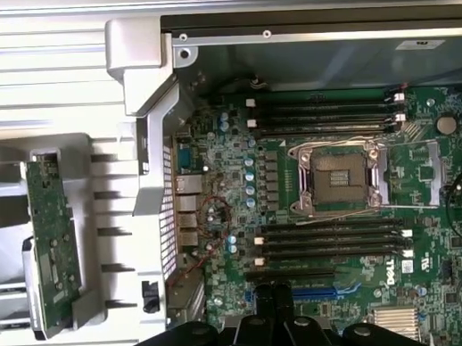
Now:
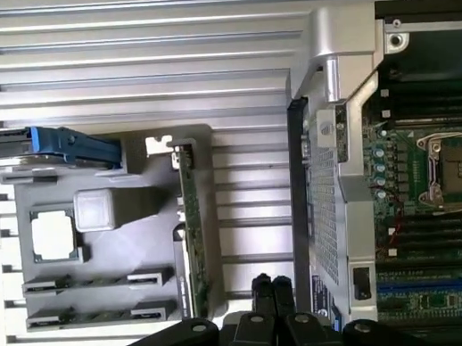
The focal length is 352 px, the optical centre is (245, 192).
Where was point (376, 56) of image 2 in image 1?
[165, 70]
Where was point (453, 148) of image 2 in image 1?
[324, 157]
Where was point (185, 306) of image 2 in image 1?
[35, 316]
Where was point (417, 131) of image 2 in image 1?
[289, 140]
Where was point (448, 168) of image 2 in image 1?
[319, 177]
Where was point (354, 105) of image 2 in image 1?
[156, 118]
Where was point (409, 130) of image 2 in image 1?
[281, 139]
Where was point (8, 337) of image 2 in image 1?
out of view
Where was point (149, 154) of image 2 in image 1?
out of view
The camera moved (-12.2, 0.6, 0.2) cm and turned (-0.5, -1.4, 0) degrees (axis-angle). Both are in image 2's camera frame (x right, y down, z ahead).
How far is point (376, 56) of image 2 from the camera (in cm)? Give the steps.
Same point in image 1: (165, 70)
Lens distortion: small
Corrected for the turn = (165, 70) rotated by (0.5, 1.4, 0) degrees = (174, 67)
Disparity in x = 174 - 376 = -202 px
Pixels from centre = 174 - 245 = -71 px
Depth = (focal length · move right - pixels from centre · move ahead) / disparity = (352 · (-12.2) - (-71) · 0.2) / (-202) = (-4294.4 - (-14.2)) / (-202) = -4280.2 / (-202) = 21.2 cm
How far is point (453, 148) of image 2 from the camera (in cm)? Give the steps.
Same point in image 1: (324, 157)
Lens distortion: small
Corrected for the turn = (324, 157) rotated by (0.5, 1.4, 0) degrees = (333, 154)
Disparity in x = 333 - 453 = -120 px
Pixels from centre = 333 - 245 = 88 px
Depth = (focal length · move right - pixels from centre · move ahead) / disparity = (352 · (-12.2) - 88 · 0.2) / (-120) = (-4294.4 - 17.6) / (-120) = -4312 / (-120) = 35.9 cm
